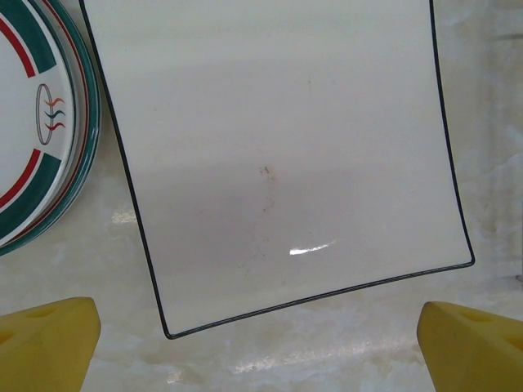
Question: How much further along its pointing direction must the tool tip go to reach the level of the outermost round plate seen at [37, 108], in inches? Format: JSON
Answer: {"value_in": 4.7}

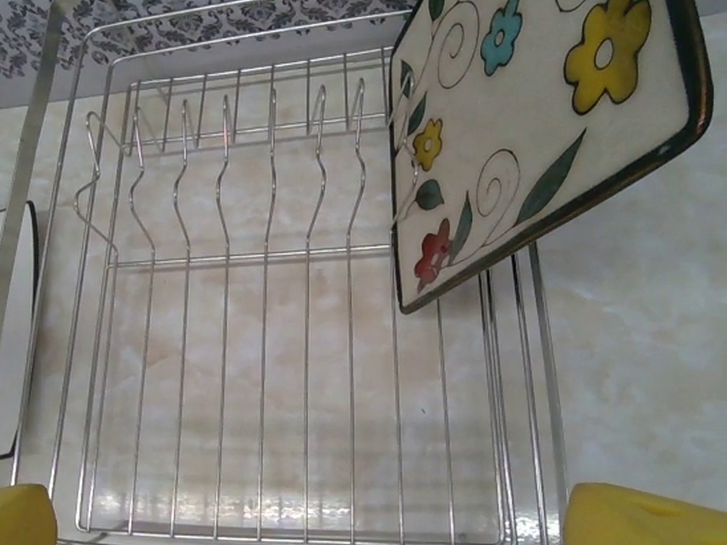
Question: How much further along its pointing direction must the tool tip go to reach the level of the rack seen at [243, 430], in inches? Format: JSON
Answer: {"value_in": 9.2}

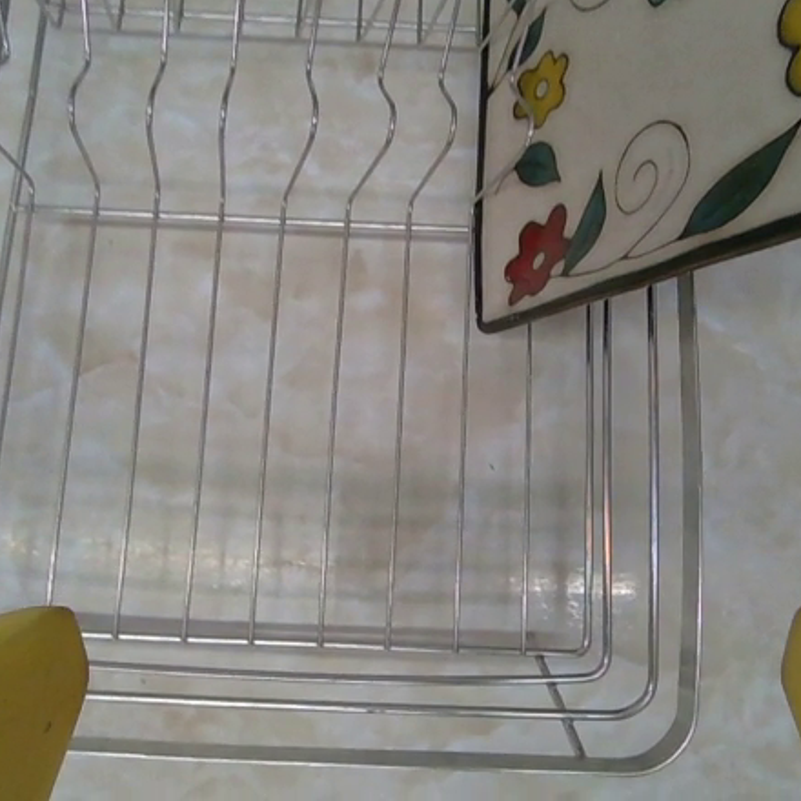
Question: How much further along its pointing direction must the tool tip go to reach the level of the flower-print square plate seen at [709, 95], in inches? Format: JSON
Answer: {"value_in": 7.0}

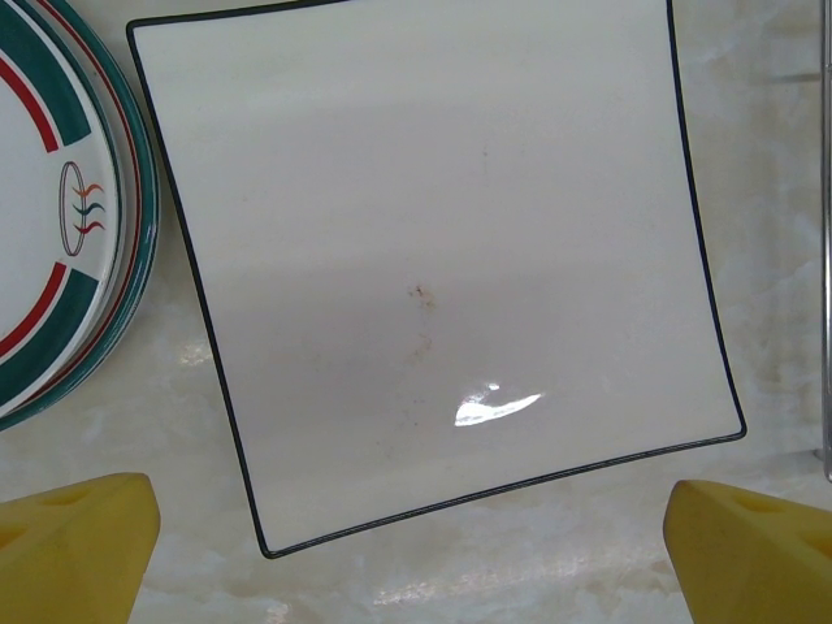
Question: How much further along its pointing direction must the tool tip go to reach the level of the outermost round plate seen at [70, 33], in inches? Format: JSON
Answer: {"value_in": 5.5}

